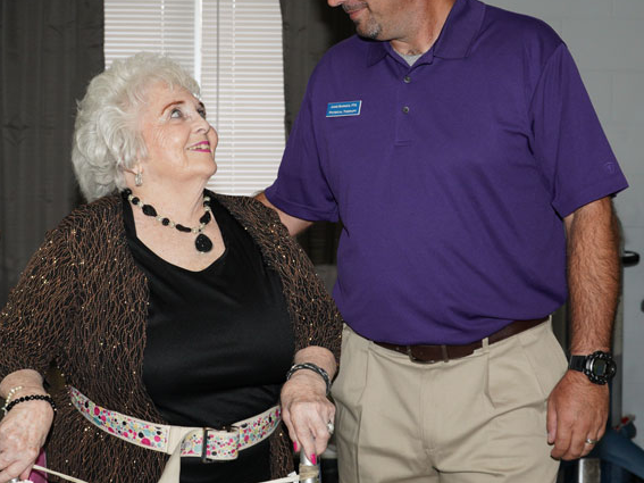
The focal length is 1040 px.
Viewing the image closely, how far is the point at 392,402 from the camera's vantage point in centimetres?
205

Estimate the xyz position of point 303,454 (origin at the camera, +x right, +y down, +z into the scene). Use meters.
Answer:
(-0.03, 0.35, 1.74)

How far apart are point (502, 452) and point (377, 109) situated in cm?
71

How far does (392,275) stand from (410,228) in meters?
0.10

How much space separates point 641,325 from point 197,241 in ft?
11.2

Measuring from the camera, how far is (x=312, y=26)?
15.7 ft

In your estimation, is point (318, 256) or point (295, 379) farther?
point (318, 256)

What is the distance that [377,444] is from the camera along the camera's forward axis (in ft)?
6.78

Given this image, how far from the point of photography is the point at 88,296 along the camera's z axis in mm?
1891

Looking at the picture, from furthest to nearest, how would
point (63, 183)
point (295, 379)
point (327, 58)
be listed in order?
point (63, 183), point (327, 58), point (295, 379)

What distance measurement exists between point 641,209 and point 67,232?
11.7 ft

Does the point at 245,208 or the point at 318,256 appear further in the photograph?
the point at 318,256

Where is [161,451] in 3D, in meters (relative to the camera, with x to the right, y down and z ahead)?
(-0.29, 0.38, 1.87)

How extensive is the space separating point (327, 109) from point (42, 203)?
2910 mm

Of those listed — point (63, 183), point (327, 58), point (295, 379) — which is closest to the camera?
point (295, 379)

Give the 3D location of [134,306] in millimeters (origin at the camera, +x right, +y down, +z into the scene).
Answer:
(-338, 117, 1895)

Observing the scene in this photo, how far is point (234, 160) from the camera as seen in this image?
4942 millimetres

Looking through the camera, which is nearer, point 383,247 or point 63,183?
point 383,247

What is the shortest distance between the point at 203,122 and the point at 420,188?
1.54ft

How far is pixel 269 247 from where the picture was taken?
2.06m

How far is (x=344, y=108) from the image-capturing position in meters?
2.11

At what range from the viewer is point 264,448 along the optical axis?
1.98 m

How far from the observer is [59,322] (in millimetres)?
1872
